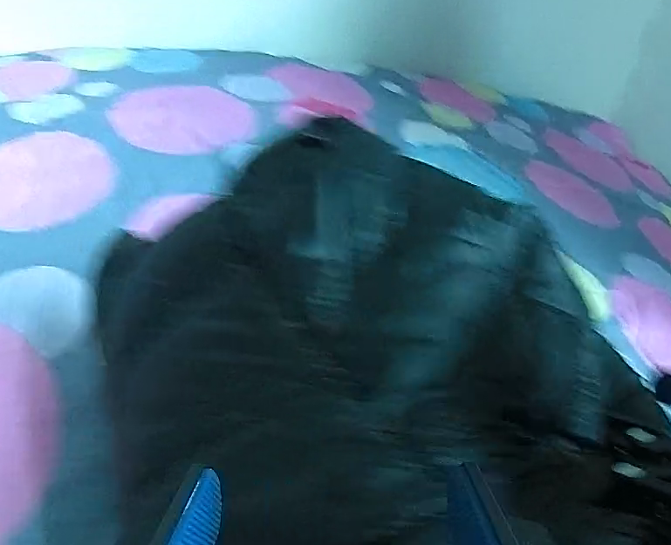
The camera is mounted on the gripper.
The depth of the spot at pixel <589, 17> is 83 cm.
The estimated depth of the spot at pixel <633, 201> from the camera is 69 cm.
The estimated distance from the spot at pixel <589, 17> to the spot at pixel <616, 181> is 35 cm.
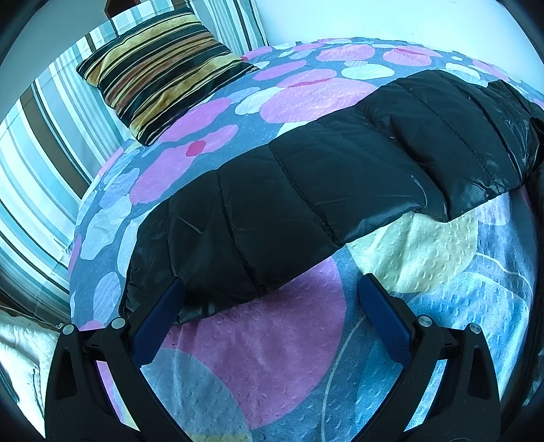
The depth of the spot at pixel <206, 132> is 29 cm.
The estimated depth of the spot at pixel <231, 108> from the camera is 32 cm.
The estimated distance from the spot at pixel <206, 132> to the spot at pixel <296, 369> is 31 cm.
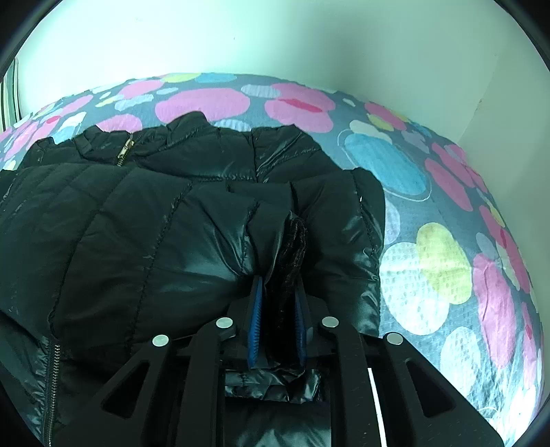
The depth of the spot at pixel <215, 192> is 12 cm.
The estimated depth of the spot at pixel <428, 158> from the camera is 34 cm.
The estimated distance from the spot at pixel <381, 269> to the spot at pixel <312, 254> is 8 cm.
